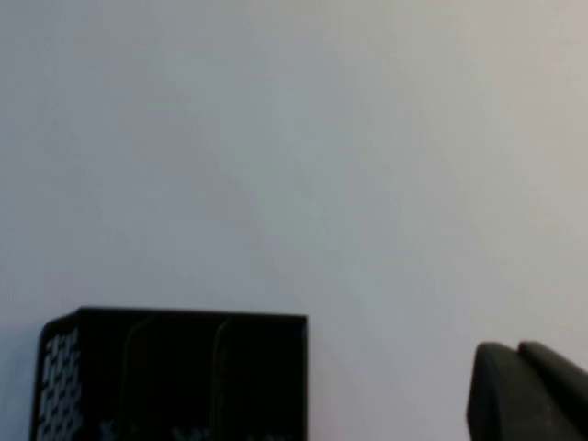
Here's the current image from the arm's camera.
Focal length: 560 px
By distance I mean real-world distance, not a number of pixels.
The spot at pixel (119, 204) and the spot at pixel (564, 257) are 51 cm apart.
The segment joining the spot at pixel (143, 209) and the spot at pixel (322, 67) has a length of 26 cm.
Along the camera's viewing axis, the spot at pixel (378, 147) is 63 cm out.
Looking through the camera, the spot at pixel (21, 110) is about 63 cm away.
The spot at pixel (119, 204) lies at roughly 64 cm from the camera.
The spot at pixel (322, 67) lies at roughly 63 cm from the camera.
